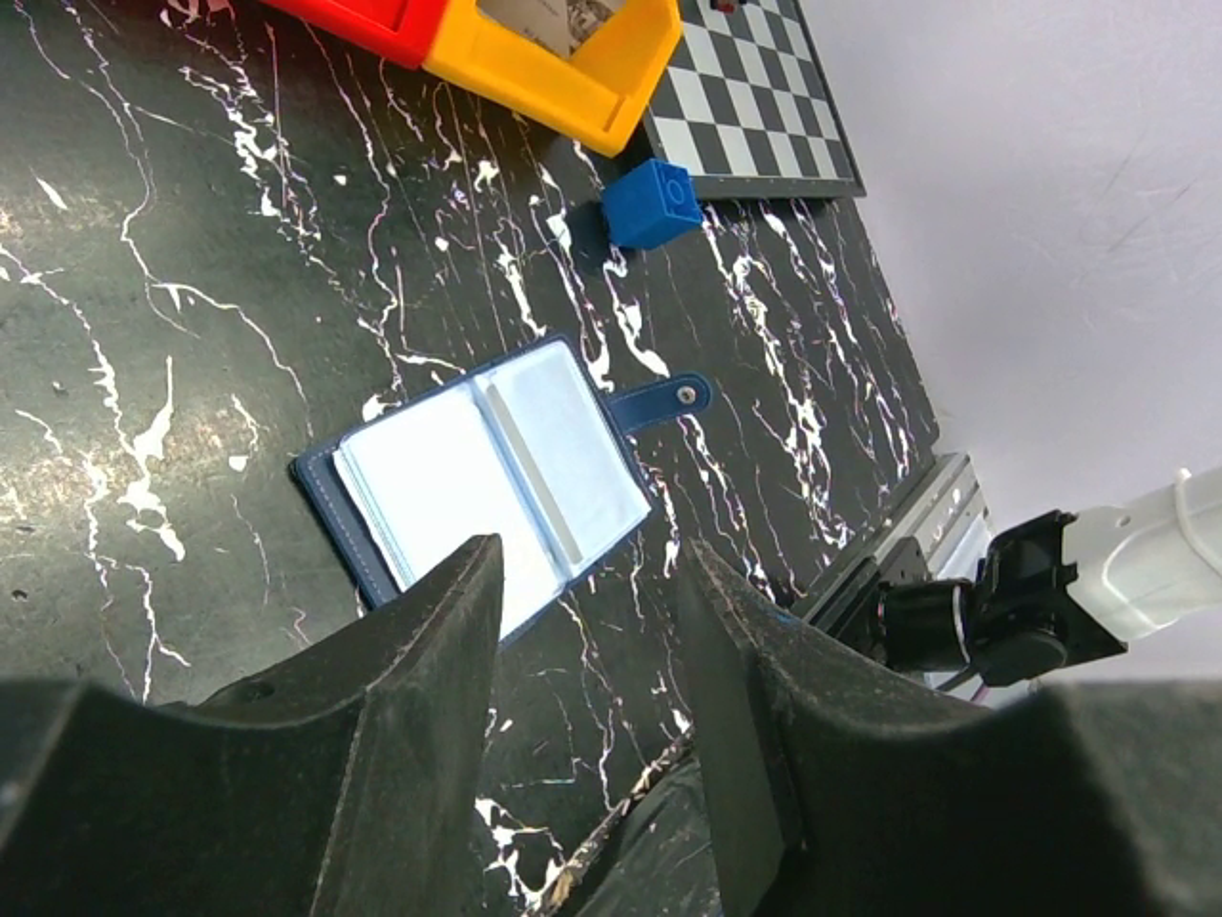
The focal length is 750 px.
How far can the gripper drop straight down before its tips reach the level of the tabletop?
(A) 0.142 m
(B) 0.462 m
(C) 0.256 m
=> A
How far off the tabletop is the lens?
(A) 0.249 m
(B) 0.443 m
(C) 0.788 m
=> A
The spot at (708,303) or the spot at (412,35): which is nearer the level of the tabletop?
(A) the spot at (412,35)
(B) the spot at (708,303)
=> B
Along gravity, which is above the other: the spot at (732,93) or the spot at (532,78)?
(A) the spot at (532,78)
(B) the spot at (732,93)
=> A
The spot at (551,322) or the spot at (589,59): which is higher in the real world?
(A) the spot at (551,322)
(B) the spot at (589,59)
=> B
